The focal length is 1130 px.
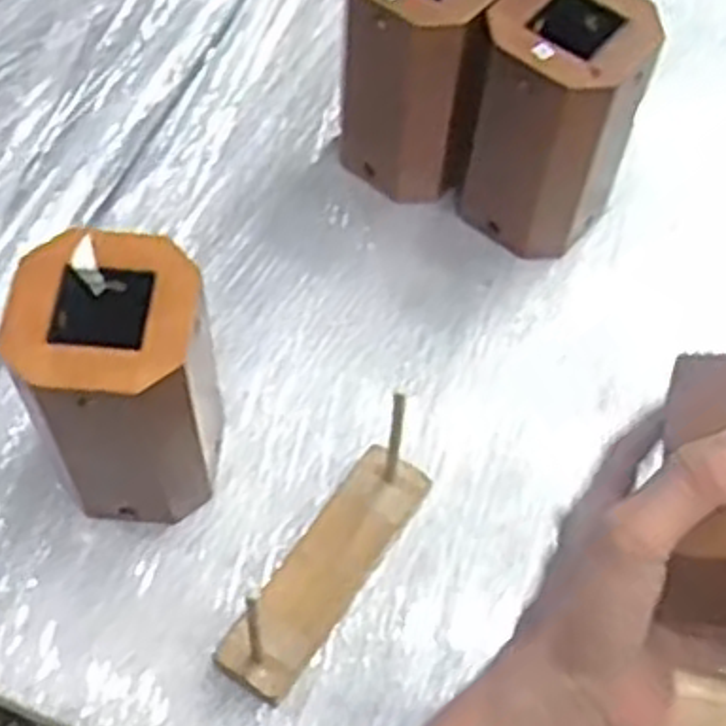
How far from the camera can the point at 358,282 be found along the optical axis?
0.82 meters

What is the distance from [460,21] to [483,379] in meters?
0.23

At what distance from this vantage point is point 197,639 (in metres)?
0.68

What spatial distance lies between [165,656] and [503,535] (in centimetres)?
22.5

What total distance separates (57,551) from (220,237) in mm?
261

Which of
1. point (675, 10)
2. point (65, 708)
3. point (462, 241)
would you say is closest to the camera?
point (65, 708)

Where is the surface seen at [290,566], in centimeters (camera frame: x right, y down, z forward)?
(-4.4, 12.4, 68.6)

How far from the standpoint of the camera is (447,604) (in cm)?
69.5

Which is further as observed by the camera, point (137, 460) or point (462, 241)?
point (462, 241)

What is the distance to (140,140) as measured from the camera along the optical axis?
2.856 feet

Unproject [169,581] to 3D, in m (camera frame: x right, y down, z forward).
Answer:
(-0.120, 0.136, 0.698)

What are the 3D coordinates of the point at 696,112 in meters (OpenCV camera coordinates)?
(0.304, -0.228, 1.048)

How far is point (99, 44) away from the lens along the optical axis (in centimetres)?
92.5

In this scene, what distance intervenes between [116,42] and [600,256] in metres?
0.42

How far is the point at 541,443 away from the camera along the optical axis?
0.76 meters

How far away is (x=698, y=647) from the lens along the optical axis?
0.42 metres

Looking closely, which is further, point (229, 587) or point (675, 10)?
point (675, 10)

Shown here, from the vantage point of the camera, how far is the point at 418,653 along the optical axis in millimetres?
676

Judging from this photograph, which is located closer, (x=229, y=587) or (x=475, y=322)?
(x=229, y=587)

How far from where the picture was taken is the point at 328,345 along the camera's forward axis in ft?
2.58

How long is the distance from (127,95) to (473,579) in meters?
0.47

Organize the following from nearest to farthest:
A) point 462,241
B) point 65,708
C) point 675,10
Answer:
point 65,708 < point 462,241 < point 675,10

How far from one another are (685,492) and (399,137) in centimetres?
49.5
